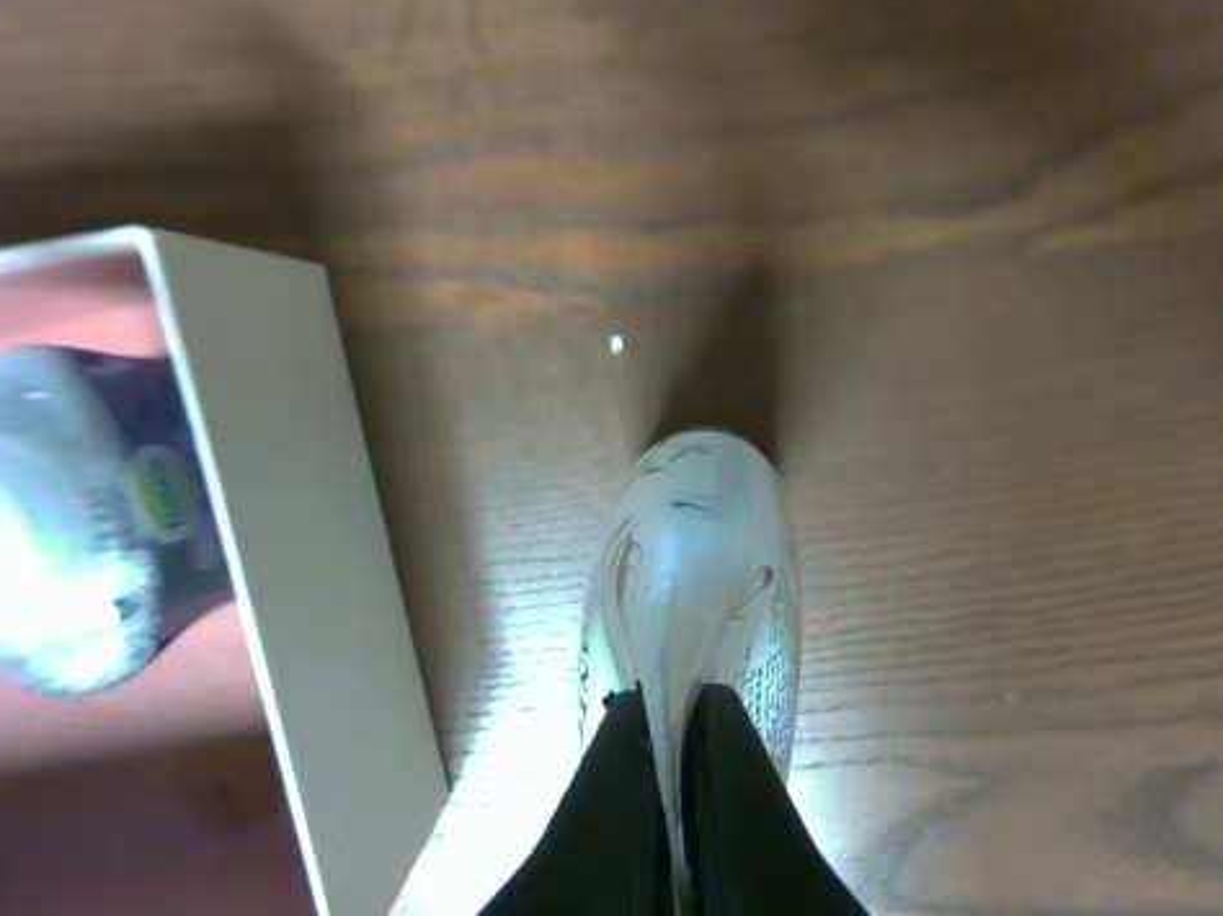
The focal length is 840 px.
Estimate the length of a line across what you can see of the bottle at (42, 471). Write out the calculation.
True span ~ 7.5 cm
Opposite edges: (42, 349), (42, 690)
Span in pixels = 690 - 349 = 341 px
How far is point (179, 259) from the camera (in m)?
0.19
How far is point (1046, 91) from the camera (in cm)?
26.3
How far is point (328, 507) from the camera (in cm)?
24.3
